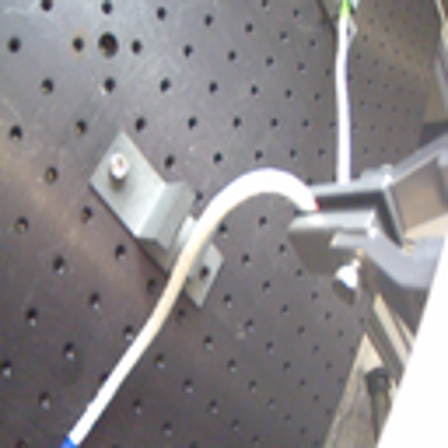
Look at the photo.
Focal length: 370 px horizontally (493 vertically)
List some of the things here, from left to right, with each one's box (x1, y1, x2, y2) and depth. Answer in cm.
- metal bracket: [91, 133, 224, 308], 19.6 cm
- silver bolt: [108, 154, 130, 182], 19.0 cm

